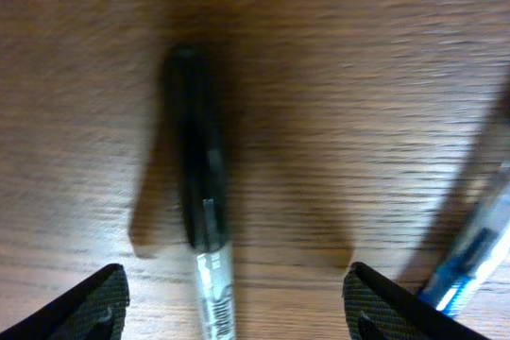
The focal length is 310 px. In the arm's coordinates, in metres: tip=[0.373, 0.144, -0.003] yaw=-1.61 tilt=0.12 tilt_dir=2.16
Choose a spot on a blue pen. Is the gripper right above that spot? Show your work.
Blue pen: pixel (509, 207)
Where the gripper would land: (240, 264)
Error right in the image ≈ 0.065 m
Error up in the image ≈ 0.034 m
Image right, in the arm's axes = (cos(yaw), sin(yaw)) = (cos(-1.61), sin(-1.61)) = (-0.039, -0.999)
Image up, in the arm's axes = (-sin(yaw), cos(yaw)) = (0.999, -0.039)
Move = error right * image right + error up * image up = 0.065 * (-0.039, -0.999) + 0.034 * (0.999, -0.039) = (0.031, -0.066) m
Target = tip + move = (0.373, 0.144) + (0.031, -0.066) = (0.404, 0.078) m
Length of the move = sqrt(0.031^2 + (-0.066)^2) = 0.073 m
Lined up (within 0.02 m)? 0.073 >= 0.02, so no
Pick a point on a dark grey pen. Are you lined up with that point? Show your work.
Dark grey pen: pixel (190, 103)
Where the gripper would land: (240, 264)
Error right in the image ≈ -0.012 m
Error up in the image ≈ 0.056 m
Image right, in the arm's axes = (cos(yaw), sin(yaw)) = (cos(-1.61), sin(-1.61)) = (-0.039, -0.999)
Image up, in the arm's axes = (-sin(yaw), cos(yaw)) = (0.999, -0.039)
Move = error right * image right + error up * image up = -0.012 * (-0.039, -0.999) + 0.056 * (0.999, -0.039) = (0.056, 0.010) m
Target = tip + move = (0.373, 0.144) + (0.056, 0.010) = (0.429, 0.154) m
Length of the move = sqrt(0.056^2 + 0.010^2) = 0.057 m
Lined up (within 0.02 m)? 0.057 >= 0.02, so no
